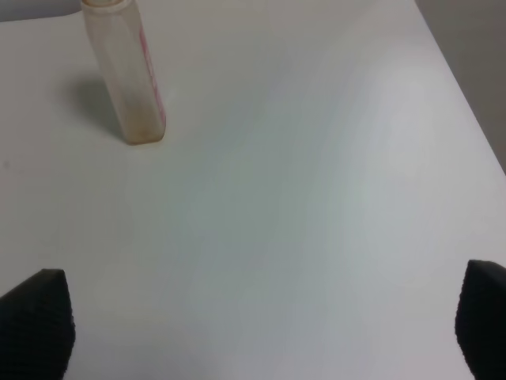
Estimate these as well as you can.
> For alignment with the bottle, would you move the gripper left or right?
left
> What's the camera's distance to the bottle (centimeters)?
about 39 cm
